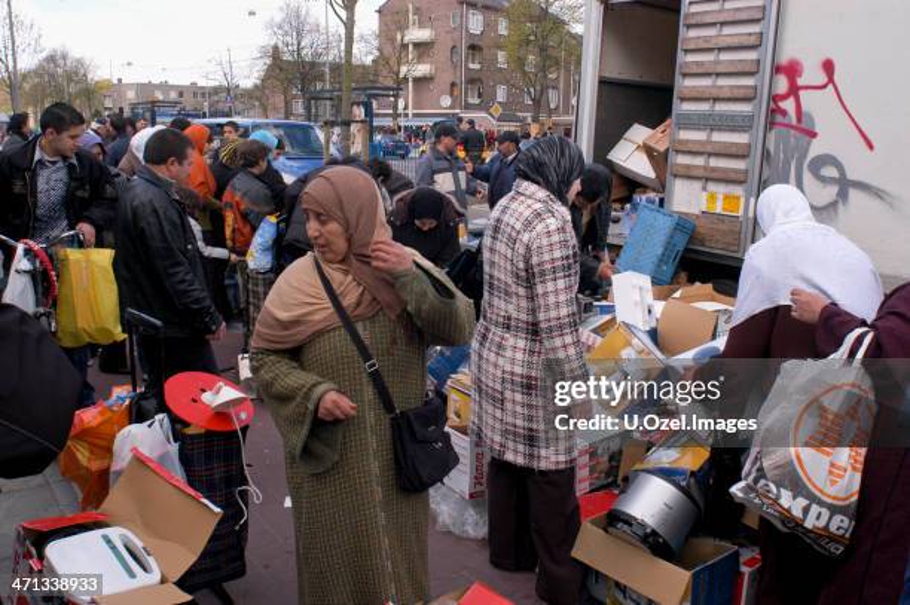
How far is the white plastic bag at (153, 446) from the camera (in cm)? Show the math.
Edge pixels: (110, 475), (186, 475)
Real size ≈ 30.0 cm
Apparent size = 186 - 110 = 76 px
Focal length ≈ 750 px
Distance from the camera = focal length * real size / apparent size = 750 * 30.0 / 76 = 296.1 cm
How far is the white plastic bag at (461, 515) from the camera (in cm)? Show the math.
Edge pixels: (429, 503), (486, 523)
Real size ≈ 31.7 cm
Apparent size = sqrt((486 - 429)^2 + (523 - 503)^2) = 60 px
Distance from the camera = focal length * real size / apparent size = 750 * 31.7 / 60 = 396.2 cm
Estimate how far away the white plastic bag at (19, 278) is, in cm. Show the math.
Edge pixels: (23, 244), (8, 303)
Real size ≈ 32.0 cm
Apparent size = sqrt((23 - 8)^2 + (303 - 244)^2) = 61 px
Distance from the camera = focal length * real size / apparent size = 750 * 32.0 / 61 = 393.4 cm
